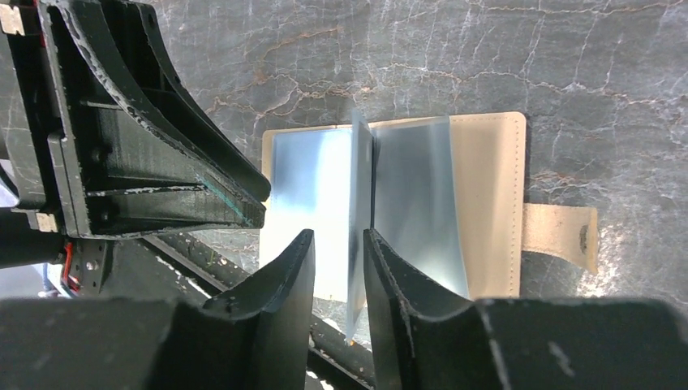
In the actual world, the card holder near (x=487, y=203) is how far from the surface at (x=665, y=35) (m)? 0.091 meters
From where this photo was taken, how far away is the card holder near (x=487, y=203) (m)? 0.167 meters
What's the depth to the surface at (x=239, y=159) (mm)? 206 millimeters
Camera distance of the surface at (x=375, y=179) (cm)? 19.3 centimeters
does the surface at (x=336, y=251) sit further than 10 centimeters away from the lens yes
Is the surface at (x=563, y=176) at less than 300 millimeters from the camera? yes
